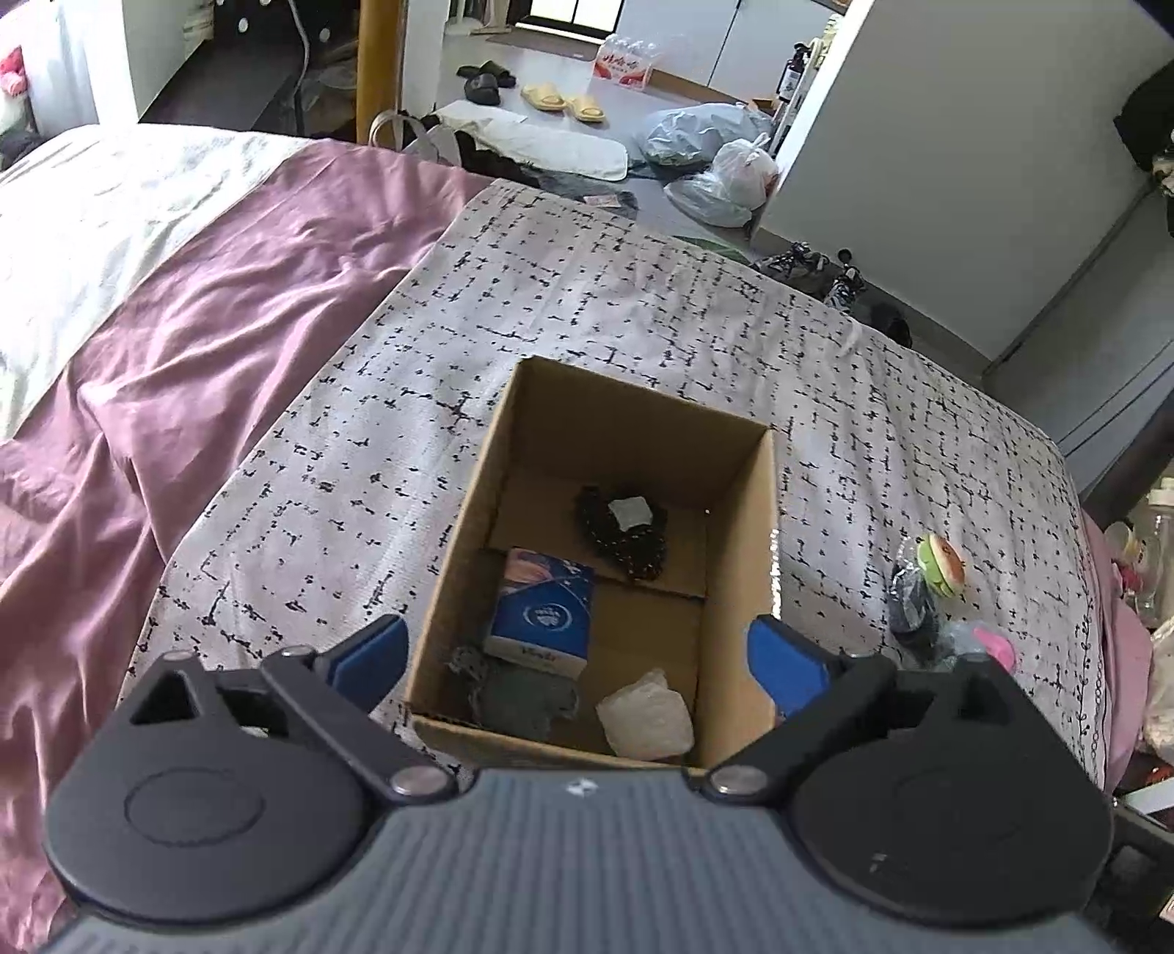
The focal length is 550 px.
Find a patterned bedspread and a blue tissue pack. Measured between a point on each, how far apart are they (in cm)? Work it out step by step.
Patterned bedspread: at (328, 531), depth: about 31.2 cm
Blue tissue pack: at (540, 627), depth: about 26.7 cm
Offset across the image: about 14.2 cm
Depth offset = 31.2 - 26.7 = 4.5 cm
Total distance = sqrt(offset across the image^2 + depth offset^2) = sqrt(14.2^2 + 4.5^2) = 14.9 cm
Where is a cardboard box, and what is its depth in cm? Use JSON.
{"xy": [564, 428], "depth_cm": 32.9}
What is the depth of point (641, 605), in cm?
32.8
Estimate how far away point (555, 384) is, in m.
0.30
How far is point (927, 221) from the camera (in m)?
1.14
